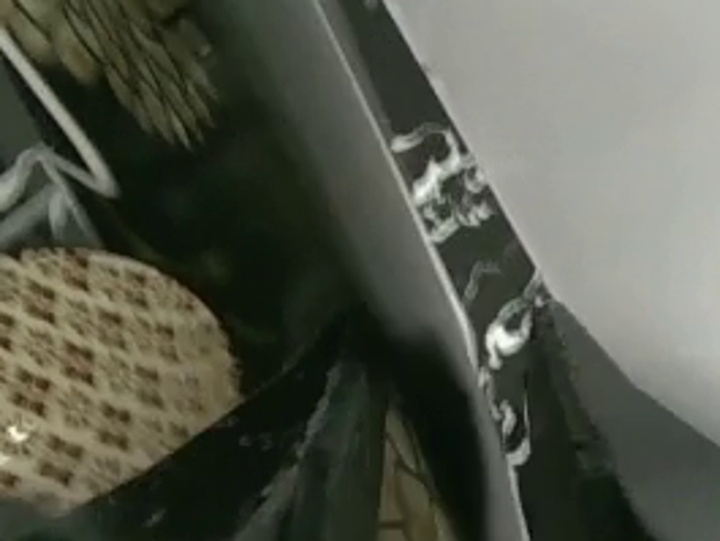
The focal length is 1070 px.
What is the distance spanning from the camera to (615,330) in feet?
1.710

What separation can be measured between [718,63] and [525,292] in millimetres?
175

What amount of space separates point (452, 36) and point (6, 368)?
22.9 cm

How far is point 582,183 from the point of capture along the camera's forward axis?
0.446m

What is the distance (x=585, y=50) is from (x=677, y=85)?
0.037 m

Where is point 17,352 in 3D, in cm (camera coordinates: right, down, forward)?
(-8.0, 1.9, 26.1)

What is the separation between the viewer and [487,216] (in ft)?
1.560

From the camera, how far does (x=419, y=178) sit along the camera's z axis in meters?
0.441

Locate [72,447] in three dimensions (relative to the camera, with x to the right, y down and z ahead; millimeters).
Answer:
(-68, 41, 264)

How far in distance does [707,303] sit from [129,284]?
0.950ft

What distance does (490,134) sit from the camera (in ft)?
1.487

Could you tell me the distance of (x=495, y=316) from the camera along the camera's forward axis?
48.3 centimetres

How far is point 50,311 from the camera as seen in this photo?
261 millimetres

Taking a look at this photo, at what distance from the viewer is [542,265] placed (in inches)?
20.04

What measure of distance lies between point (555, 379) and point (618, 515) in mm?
33

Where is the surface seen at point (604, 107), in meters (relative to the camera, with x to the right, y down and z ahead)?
(0.095, -0.063, 0.402)

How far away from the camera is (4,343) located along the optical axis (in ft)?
0.859
